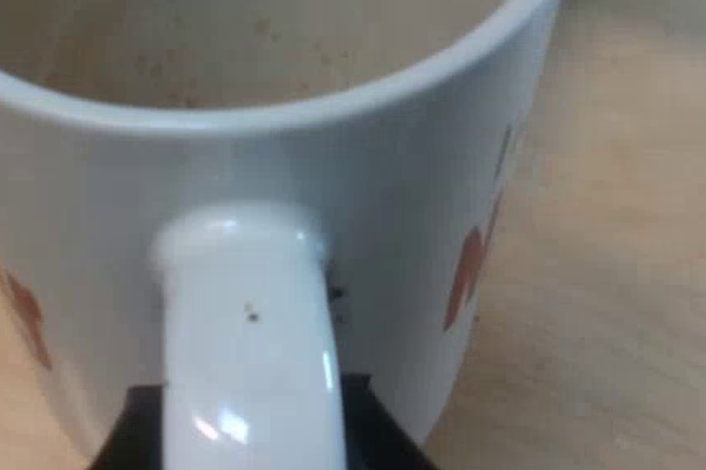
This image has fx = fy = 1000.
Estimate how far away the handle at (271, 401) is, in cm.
8.6
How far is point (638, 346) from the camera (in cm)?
33.1
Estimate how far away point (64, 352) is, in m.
0.136
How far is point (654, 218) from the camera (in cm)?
35.8
